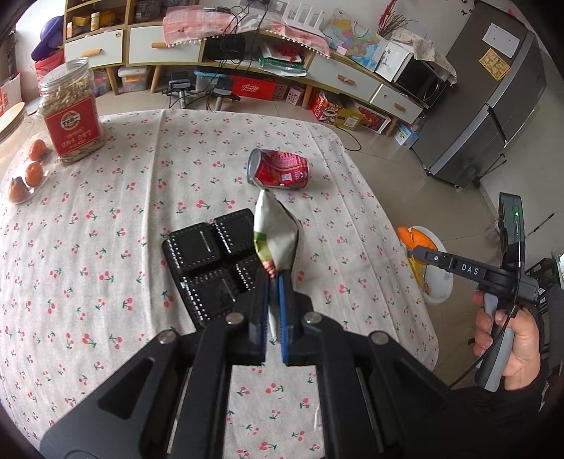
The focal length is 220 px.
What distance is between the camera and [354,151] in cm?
110.0

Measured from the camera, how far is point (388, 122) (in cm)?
133.4

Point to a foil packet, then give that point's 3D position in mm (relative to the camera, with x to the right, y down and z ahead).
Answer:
(275, 230), at (2, 5, 130)

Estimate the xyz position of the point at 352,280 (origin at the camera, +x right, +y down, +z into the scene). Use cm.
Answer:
(11.0, 8.1, 27.7)

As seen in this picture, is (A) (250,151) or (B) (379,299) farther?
(A) (250,151)

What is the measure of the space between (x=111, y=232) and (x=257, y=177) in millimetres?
200

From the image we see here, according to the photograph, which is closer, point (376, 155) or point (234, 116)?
point (234, 116)

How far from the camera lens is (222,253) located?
0.213 metres

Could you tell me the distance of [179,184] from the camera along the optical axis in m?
0.273

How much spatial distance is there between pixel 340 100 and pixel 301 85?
0.280 meters

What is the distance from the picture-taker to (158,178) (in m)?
0.260

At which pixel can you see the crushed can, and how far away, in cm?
[280,170], 30.5 cm

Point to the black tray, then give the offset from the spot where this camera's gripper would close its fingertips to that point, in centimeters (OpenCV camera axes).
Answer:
(208, 261), offset (-6.1, 0.3, 6.9)

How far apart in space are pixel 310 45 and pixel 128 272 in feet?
3.750

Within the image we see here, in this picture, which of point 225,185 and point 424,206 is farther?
point 424,206

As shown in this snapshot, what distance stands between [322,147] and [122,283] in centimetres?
41.0

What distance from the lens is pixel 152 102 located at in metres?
0.835

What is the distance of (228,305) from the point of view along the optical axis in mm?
183

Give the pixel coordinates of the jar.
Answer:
[72,117]

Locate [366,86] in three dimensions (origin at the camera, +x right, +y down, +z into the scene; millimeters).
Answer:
(560, -808, 1025)

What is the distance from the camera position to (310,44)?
0.790 m
